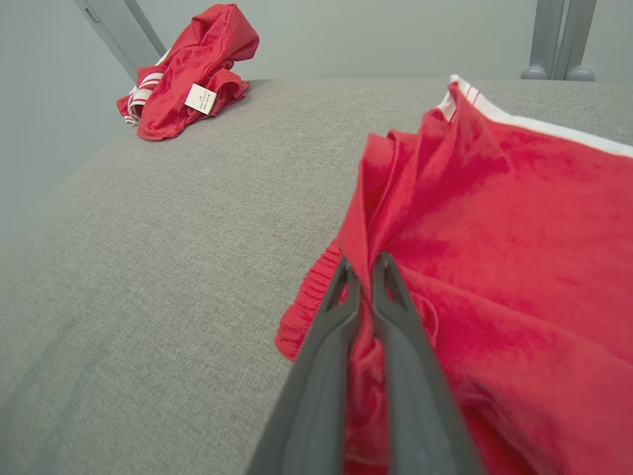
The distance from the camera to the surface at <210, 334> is twenty centimetres.
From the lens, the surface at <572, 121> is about twenty-one centimetres away.
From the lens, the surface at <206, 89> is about thirty-eight centimetres away.
